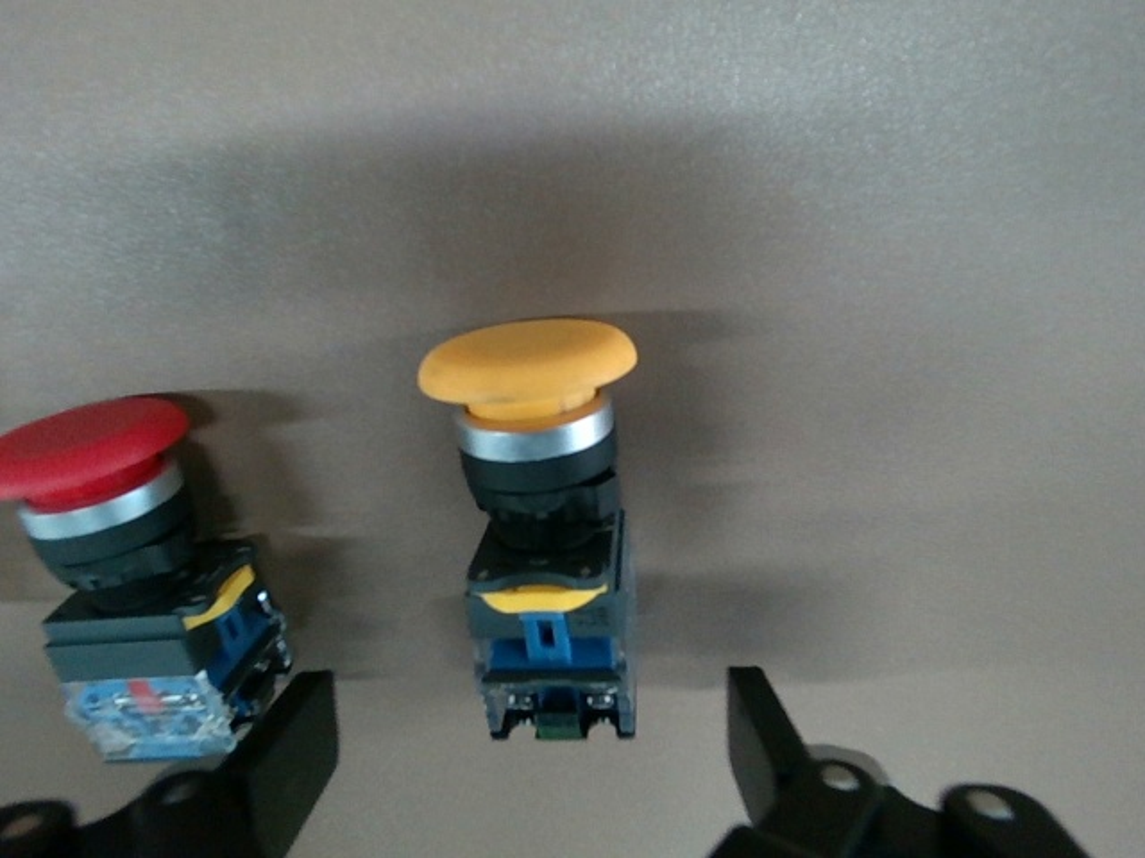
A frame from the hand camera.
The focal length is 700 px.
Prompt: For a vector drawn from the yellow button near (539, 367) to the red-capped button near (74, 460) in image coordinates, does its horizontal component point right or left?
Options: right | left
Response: left

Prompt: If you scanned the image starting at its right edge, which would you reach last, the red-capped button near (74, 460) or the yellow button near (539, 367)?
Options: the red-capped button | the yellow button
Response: the red-capped button

